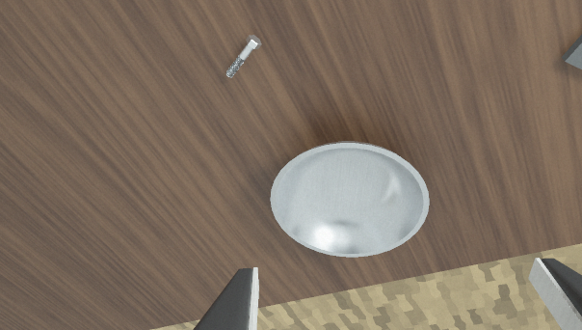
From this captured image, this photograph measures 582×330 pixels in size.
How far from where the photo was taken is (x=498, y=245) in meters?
0.27

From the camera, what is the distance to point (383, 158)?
0.23 metres

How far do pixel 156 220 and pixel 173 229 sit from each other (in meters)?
0.01

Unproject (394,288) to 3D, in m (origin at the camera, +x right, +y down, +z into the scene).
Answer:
(0.312, 0.371, 1.305)

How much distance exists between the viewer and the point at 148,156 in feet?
0.85

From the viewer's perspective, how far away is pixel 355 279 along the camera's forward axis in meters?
0.31

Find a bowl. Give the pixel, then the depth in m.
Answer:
[350, 199], 0.257 m

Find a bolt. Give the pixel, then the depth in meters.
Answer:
[244,54], 0.204 meters

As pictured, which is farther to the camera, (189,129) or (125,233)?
(125,233)

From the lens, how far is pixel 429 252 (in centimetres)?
28.4

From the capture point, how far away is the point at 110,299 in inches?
14.35

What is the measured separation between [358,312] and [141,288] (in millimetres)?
1167

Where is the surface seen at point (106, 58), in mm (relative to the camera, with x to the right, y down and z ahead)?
(-93, -54, 220)

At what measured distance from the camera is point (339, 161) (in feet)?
0.79

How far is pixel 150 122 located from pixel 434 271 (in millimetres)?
207

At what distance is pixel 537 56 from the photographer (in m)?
0.19

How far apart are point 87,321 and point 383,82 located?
0.34m
